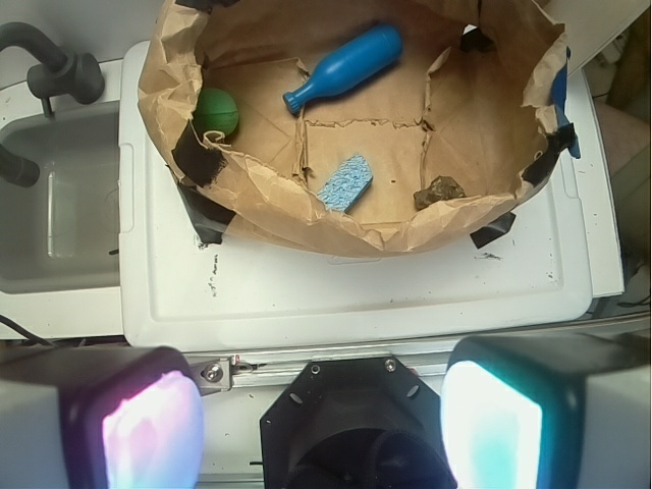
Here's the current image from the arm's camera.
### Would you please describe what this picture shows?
An open brown paper bag on a white surface holds a blue bottle, a green ball, a light blue sponge-like block and a brown rock-like lump, with a grey sink to the left and a robot gripper in the foreground.

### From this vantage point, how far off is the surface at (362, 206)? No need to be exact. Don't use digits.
eleven inches

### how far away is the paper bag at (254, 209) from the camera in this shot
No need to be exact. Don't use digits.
seven inches

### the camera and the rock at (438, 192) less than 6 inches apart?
no

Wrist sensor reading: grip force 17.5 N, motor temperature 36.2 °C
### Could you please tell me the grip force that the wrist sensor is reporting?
17.5 N

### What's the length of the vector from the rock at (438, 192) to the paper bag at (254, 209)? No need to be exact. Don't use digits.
seven inches

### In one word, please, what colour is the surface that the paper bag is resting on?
White

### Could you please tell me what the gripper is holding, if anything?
Nothing

